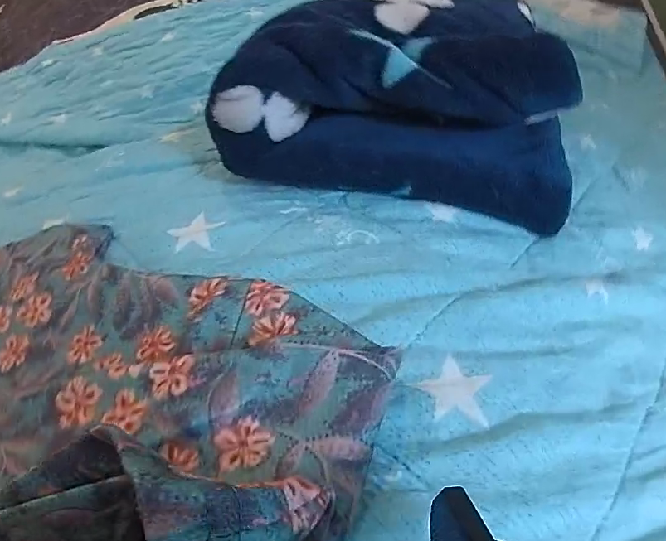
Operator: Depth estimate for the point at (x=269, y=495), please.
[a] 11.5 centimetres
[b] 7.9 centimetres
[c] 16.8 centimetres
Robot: [a]
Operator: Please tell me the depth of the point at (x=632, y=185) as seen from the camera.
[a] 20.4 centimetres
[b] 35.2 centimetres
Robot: [b]
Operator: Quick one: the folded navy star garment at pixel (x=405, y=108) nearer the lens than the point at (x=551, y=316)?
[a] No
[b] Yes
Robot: [a]
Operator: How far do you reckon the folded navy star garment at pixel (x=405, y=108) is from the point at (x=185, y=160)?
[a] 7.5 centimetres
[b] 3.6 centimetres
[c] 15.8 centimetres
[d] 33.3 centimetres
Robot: [c]
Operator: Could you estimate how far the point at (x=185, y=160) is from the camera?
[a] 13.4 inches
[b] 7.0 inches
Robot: [a]
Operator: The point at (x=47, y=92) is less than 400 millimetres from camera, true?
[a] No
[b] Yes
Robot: [a]
